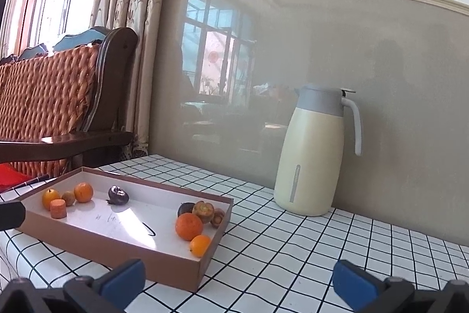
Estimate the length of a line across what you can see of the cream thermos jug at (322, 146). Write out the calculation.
Real size ≈ 26.5 cm
Endpoints: (305, 215), (337, 88)
Apparent size = √((337 - 305)² + (215 - 88)²) = 131 px
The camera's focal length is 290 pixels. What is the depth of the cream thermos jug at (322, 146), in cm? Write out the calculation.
Depth = focal length · real size / apparent size = 290 · 26.5 / 131 = 58.7 cm
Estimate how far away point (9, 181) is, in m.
0.743
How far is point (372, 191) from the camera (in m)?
0.639
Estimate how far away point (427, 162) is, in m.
0.561
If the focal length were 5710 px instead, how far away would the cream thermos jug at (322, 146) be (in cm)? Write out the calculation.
Depth = focal length · real size / apparent size = 5710 · 26.5 / 131 = 1155.1 cm
